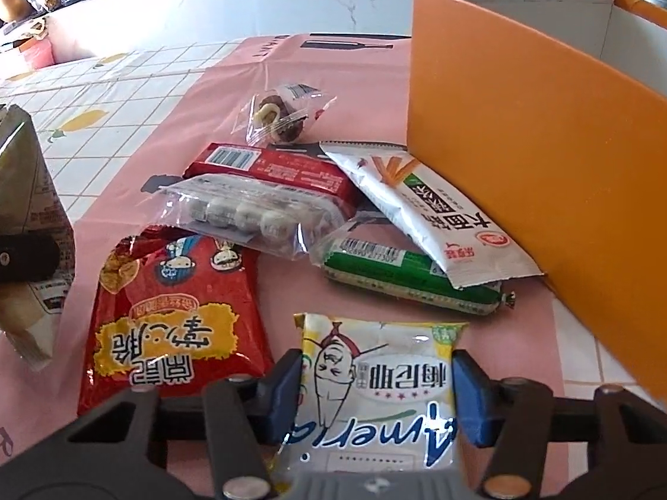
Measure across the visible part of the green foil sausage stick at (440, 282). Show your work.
True span ≈ 9.1 cm
Opposite edges: (325, 254), (513, 301)
Span in the image = √((513 − 325)² + (301 − 254)²) = 194 px
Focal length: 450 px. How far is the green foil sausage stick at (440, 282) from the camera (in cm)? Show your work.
Depth = focal length × true span / span in the image = 450 × 9.1 / 194 = 21.1 cm
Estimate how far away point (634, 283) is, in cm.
16.8
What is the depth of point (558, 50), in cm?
15.7
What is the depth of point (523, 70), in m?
0.180
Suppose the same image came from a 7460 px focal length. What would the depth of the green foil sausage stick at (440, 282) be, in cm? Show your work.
Depth = focal length × true span / span in the image = 7460 × 9.1 / 194 = 349.9 cm
